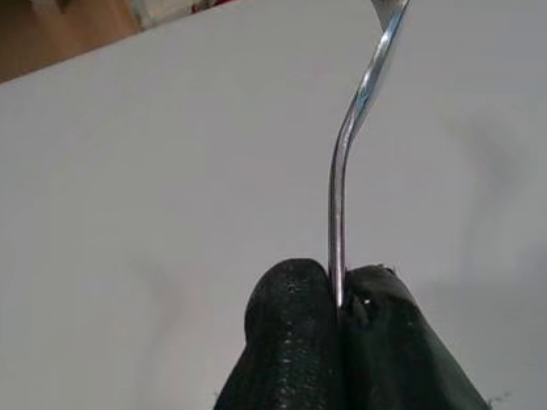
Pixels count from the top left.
Prompt: How far from the camera would you say the spot at column 533, row 258 is?
Response: 22.6 cm

Prompt: How far from the camera would you say the spot at column 483, row 408 is?
Response: 6.4 cm

Prompt: How far from the camera would you say the spot at column 322, row 312 is?
Response: 7.5 cm

Prompt: How far from the camera would you say the spot at column 404, row 291 is?
Response: 8.3 cm

Prompt: How far from the camera would you say the spot at column 450, row 249 is?
Response: 24.0 cm

